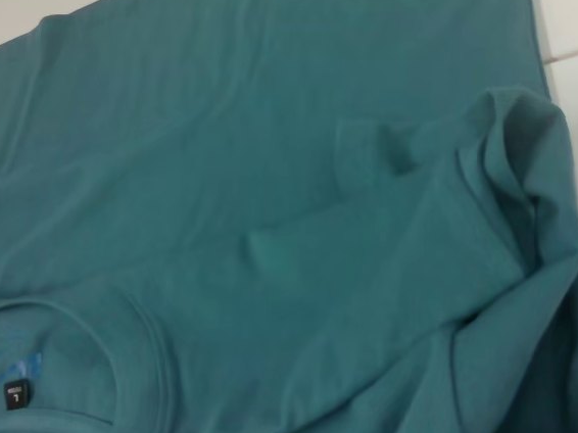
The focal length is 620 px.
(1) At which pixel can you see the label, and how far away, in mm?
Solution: 15,393, 321 millimetres
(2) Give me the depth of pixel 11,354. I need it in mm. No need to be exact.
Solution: 337
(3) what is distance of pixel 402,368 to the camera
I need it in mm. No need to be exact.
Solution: 237
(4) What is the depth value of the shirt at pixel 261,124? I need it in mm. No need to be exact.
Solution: 344
